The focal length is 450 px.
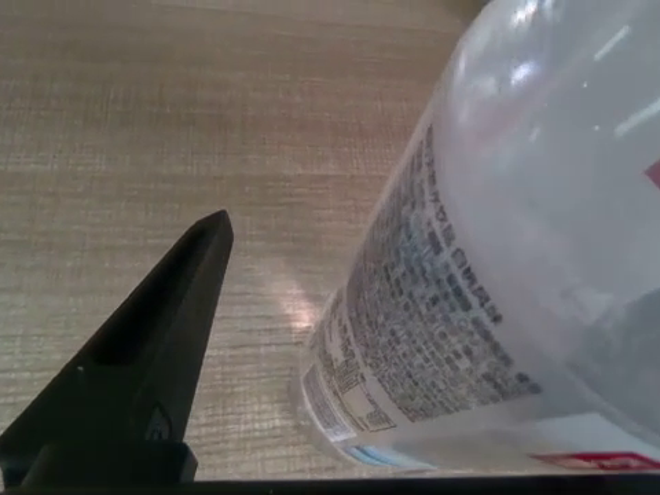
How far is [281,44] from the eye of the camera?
0.772 ft

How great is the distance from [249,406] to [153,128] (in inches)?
4.97

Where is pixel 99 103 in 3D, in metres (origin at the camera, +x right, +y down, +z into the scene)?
(-0.100, -0.063, 0.203)

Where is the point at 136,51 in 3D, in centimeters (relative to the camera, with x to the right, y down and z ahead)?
(-9.1, -9.3, 21.8)

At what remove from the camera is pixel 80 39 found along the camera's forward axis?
21.6 cm

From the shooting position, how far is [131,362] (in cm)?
7.7

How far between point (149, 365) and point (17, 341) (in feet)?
0.369

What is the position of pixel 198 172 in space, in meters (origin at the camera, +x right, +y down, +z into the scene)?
(-0.056, -0.032, 0.197)

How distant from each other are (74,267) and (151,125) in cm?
7.0

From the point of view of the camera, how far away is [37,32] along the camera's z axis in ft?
0.703

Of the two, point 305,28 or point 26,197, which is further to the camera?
point 305,28

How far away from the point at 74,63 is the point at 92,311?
118mm

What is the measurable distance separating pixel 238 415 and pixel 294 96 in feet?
0.487

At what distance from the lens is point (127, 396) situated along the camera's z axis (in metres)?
0.071

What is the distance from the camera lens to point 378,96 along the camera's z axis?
231 millimetres

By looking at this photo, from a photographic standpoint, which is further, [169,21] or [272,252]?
[169,21]

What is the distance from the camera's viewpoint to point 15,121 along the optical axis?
19.3cm

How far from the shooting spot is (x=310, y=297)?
181 mm

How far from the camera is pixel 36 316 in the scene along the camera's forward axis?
163mm

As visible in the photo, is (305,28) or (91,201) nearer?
(91,201)

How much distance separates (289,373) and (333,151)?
0.104 m
